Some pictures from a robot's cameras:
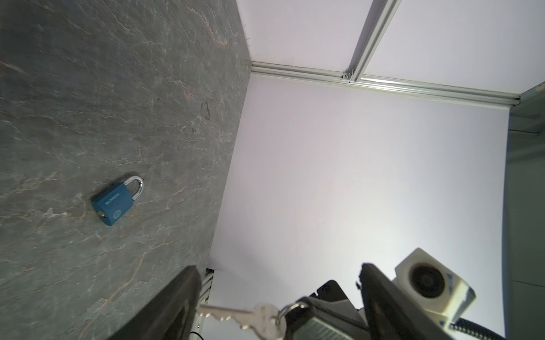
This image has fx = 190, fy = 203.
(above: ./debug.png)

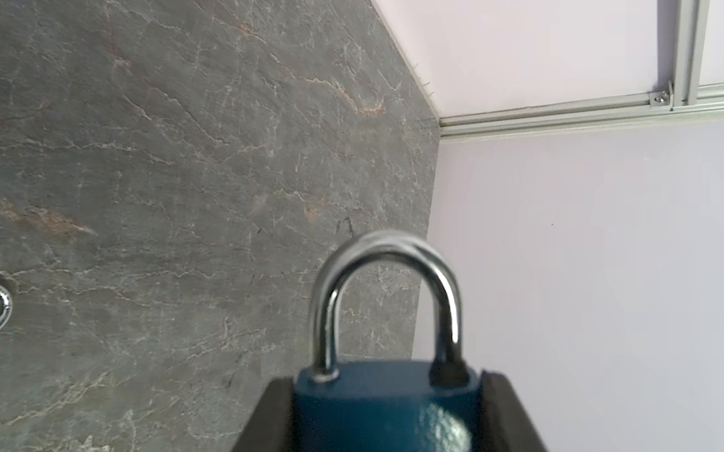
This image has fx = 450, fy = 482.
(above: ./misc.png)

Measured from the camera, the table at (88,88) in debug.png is 19cm away.
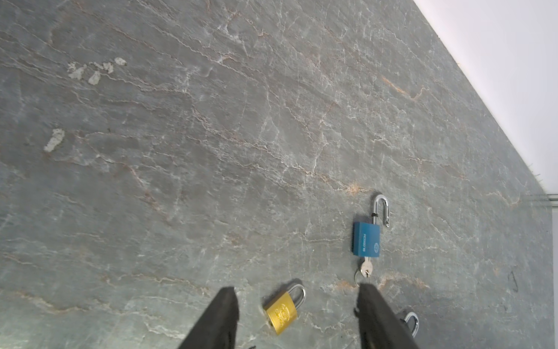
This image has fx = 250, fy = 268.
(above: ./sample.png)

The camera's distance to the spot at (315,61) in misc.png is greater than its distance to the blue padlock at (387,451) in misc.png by 39cm.
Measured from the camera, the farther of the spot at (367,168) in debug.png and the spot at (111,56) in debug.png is the spot at (367,168) in debug.png.
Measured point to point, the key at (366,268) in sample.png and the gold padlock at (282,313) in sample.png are 11cm apart.
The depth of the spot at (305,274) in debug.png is 64cm.
